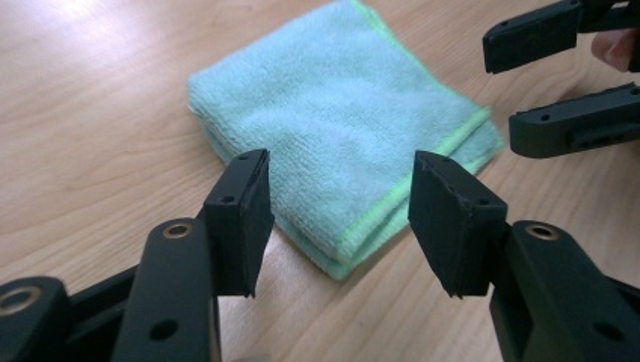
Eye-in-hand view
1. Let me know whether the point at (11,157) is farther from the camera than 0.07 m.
Yes.
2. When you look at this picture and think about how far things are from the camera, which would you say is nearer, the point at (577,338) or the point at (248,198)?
The point at (577,338).
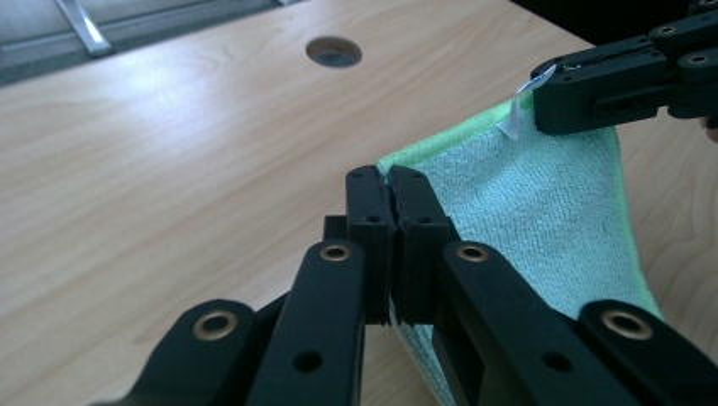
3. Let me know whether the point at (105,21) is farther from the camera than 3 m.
No.
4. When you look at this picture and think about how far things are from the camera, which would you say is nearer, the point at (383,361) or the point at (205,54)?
The point at (383,361).
